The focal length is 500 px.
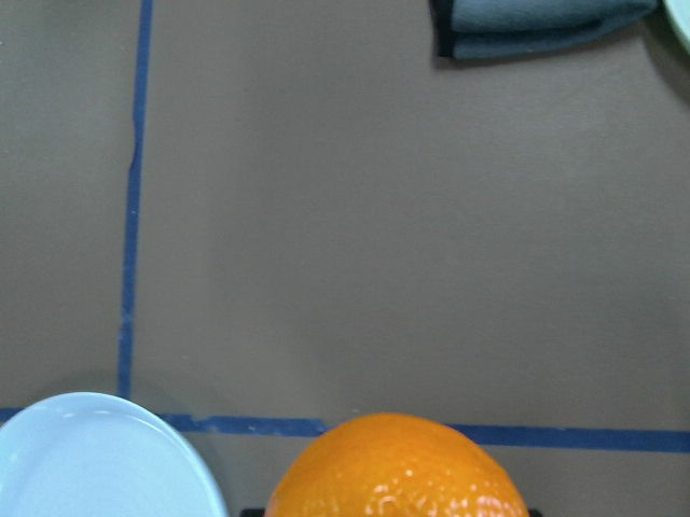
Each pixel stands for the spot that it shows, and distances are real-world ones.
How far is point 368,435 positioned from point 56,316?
0.266 meters

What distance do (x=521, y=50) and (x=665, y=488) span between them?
0.238 metres

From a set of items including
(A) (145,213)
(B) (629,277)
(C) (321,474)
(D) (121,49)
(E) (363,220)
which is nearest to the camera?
(C) (321,474)

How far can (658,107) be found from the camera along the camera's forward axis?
263mm

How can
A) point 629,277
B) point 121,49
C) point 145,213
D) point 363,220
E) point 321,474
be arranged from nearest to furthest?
point 321,474
point 629,277
point 363,220
point 145,213
point 121,49

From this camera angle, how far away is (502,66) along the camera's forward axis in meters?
0.288

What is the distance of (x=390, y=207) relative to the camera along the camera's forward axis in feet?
0.953

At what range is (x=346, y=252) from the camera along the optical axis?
29.2 centimetres

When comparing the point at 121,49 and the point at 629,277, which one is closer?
the point at 629,277

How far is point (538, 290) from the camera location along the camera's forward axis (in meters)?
0.263

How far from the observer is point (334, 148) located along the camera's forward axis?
0.306 meters

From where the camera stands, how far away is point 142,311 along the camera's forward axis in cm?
31.8

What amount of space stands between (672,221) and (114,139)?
0.345 m

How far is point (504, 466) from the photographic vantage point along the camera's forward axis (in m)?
0.253

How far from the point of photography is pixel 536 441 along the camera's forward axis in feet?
0.823

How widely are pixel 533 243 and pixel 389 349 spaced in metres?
0.096

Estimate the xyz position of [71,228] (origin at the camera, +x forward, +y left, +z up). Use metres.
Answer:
(0.343, 0.189, 0.019)

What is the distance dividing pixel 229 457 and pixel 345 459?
0.159 metres

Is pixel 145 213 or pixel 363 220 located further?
pixel 145 213

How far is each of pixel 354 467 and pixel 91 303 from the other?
0.249 metres

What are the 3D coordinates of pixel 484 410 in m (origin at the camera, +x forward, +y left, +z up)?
(0.259, -0.072, -0.080)

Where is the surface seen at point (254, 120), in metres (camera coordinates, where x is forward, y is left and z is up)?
(0.322, 0.059, 0.089)
